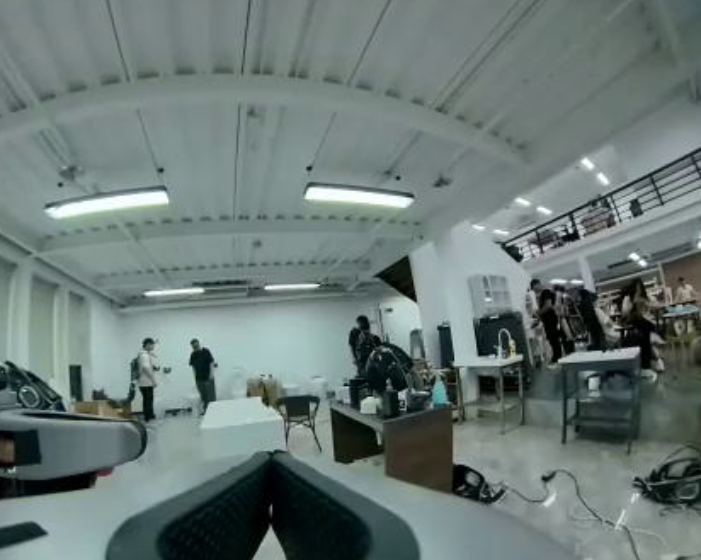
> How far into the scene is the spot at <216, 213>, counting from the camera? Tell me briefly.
Roughly 2.76 metres from the viewpoint.
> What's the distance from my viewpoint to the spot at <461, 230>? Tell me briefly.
Somewhere near 4.80 metres.
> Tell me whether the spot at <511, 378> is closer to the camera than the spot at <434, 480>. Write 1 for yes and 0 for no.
0
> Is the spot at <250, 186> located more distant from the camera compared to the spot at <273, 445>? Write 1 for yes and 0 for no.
1
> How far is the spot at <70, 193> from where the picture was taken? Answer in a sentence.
I'd say 1.49 metres.
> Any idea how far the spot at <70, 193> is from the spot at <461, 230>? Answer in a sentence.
I get 5.62 metres.
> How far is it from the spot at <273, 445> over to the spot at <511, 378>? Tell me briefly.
3.06 metres
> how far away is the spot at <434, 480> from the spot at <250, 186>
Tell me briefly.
Roughly 2.89 metres.
